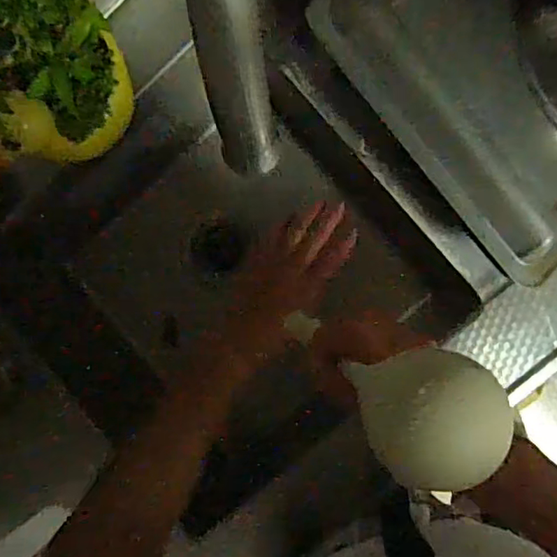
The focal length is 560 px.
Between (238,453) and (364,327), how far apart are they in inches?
7.60

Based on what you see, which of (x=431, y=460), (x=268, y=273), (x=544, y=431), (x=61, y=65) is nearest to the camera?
(x=431, y=460)

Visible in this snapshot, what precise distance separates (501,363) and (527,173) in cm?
18.3

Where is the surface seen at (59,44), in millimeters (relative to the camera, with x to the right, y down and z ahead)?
(-170, -180, 440)

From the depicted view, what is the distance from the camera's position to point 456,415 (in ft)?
0.929

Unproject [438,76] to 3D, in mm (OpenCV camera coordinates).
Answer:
(129, -162, 461)

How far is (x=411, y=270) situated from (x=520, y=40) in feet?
0.720

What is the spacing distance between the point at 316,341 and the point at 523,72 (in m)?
0.315

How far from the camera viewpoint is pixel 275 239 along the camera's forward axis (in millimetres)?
599

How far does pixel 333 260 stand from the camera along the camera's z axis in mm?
591

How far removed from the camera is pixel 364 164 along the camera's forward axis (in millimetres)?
557

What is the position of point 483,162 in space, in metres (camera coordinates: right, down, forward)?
(0.167, -0.093, 0.462)

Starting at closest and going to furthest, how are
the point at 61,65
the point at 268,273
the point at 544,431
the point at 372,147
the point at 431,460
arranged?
the point at 431,460 → the point at 61,65 → the point at 372,147 → the point at 268,273 → the point at 544,431

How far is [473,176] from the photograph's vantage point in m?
0.463

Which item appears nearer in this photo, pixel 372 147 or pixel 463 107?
pixel 463 107

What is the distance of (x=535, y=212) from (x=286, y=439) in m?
0.331

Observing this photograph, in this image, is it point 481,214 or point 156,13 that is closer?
point 481,214

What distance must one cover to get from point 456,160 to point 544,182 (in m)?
0.072

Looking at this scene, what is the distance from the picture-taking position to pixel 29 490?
2.072 feet

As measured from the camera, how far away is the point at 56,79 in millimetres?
451

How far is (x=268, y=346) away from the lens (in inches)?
24.12

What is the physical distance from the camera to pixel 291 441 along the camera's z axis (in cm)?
59.6
